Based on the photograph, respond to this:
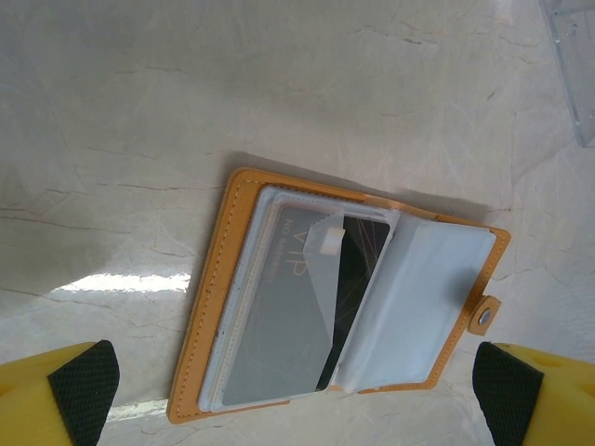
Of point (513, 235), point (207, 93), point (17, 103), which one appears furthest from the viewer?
point (513, 235)

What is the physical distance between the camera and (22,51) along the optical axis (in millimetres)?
85

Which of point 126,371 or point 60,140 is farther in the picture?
point 126,371

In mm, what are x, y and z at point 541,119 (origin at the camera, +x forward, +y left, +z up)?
(192, -132, 56)

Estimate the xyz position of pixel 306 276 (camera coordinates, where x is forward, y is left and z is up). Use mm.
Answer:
(140, -5, -20)

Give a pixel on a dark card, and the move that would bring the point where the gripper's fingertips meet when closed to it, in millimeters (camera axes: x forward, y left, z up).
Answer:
[362,269], offset (61, -29, 16)

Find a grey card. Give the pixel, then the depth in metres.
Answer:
[279,325], 0.143 metres

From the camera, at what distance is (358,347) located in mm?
173

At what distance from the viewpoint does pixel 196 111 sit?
10.8 cm

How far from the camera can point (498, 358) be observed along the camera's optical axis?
82 millimetres

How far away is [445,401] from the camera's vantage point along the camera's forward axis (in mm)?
269

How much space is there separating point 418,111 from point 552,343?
305 millimetres

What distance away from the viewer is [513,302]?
260mm

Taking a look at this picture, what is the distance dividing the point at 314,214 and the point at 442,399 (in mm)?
213

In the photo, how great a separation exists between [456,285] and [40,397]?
176mm

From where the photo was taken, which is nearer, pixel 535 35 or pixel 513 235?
pixel 535 35

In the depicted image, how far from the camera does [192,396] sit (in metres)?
0.14

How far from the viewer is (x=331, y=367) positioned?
168mm

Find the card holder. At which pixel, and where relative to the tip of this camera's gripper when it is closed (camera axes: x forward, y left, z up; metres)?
(223, 279), offset (0.035, 0.025, 0.016)

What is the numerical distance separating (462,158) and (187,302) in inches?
5.50
